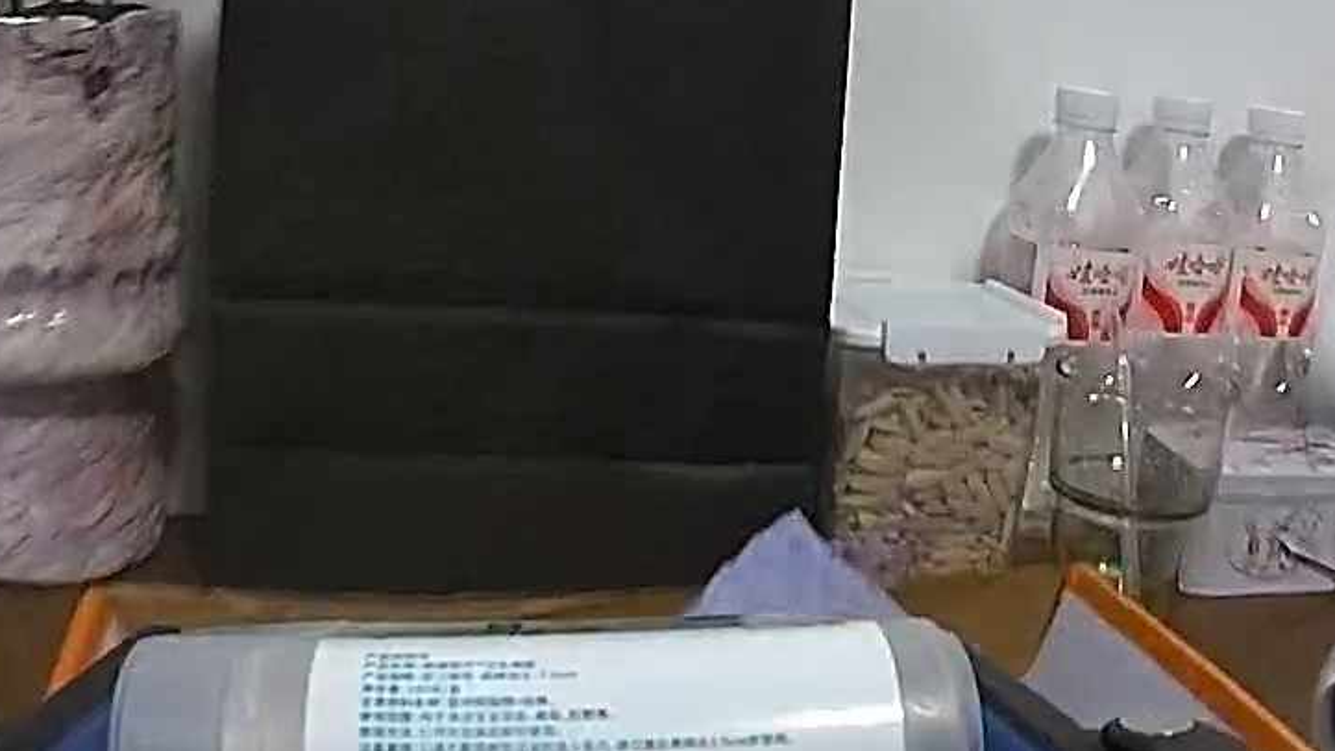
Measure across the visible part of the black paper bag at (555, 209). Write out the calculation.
Physical size ≈ 25.4 cm
Opposite edges: (205, 190), (836, 226)
Size in pixels = √((836 − 205)² + (226 − 190)²) = 632 px
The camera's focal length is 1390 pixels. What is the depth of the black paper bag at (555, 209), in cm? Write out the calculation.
Depth = focal length × physical size / size in pixels = 1390 × 25.4 / 632 = 55.9 cm
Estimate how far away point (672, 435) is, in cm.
57.4
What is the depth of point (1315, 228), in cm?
67.3
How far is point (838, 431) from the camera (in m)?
0.593
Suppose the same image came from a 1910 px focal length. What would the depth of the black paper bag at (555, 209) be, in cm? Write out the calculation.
Depth = focal length × physical size / size in pixels = 1910 × 25.4 / 632 = 76.8 cm
